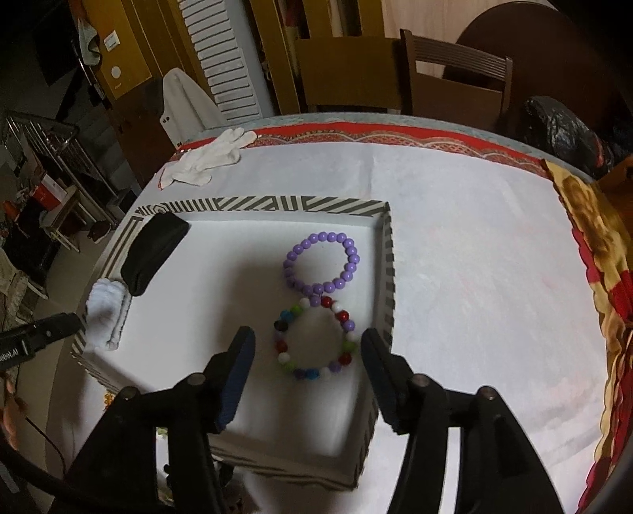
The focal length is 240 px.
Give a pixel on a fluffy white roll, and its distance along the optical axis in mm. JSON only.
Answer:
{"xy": [107, 316], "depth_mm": 203}

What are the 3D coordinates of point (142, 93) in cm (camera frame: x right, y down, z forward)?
(-64.0, -68.9, 58.7)

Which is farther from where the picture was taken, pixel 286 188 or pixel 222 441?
pixel 286 188

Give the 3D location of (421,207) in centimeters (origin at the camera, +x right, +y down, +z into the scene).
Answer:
(12.9, -7.0, 24.2)

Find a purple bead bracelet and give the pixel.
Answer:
[321,262]

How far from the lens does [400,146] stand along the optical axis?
0.306 metres

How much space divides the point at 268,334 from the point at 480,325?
7.35 inches

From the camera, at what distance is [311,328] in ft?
0.632

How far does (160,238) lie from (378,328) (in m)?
0.253

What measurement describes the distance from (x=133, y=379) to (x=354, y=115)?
52.3cm

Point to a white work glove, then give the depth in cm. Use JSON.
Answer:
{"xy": [206, 158], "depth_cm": 35.9}

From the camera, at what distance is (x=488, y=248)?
0.666ft

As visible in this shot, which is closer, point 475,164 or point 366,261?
point 366,261

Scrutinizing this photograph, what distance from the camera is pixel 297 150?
333 mm

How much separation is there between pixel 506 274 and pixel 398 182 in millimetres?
166

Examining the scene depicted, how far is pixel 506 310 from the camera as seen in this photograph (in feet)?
0.549

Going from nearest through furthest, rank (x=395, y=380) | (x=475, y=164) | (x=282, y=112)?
(x=395, y=380), (x=475, y=164), (x=282, y=112)

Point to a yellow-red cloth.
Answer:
[594, 277]

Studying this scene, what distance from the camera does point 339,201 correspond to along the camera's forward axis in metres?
0.214

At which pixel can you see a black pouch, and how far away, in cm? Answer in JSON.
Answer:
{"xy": [152, 253], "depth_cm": 24.1}

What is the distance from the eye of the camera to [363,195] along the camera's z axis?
0.263 metres

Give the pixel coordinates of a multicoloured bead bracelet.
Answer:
[315,340]

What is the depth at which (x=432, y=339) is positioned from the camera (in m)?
0.172
